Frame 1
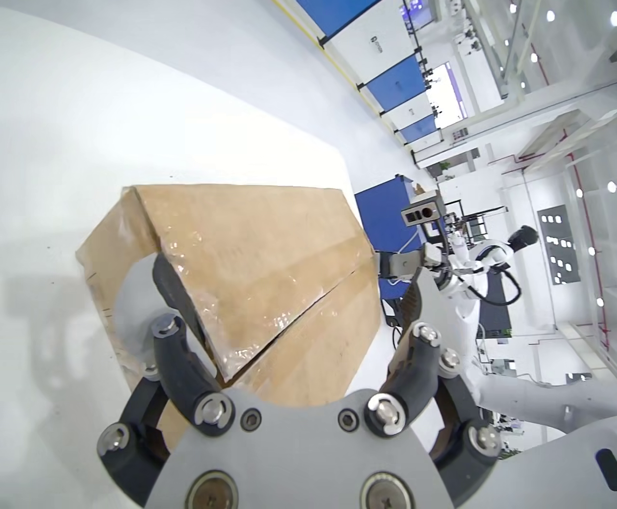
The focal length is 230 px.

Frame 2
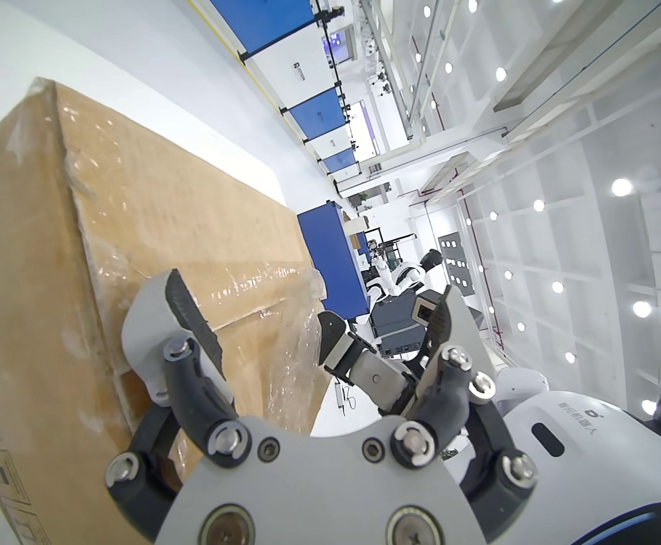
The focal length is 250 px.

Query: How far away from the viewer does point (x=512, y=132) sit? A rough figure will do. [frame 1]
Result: 4.6 meters
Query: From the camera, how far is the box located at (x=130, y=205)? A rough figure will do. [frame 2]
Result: 0.1 meters
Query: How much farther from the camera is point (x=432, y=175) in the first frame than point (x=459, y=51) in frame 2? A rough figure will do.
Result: 1.7 meters
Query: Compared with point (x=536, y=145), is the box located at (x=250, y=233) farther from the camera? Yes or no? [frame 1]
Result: no
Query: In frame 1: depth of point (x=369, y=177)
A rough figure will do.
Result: 3.5 meters
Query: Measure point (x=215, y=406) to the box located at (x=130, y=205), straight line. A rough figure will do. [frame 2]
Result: 0.1 meters
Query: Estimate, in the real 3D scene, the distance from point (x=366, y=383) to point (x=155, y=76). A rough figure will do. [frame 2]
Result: 2.1 meters
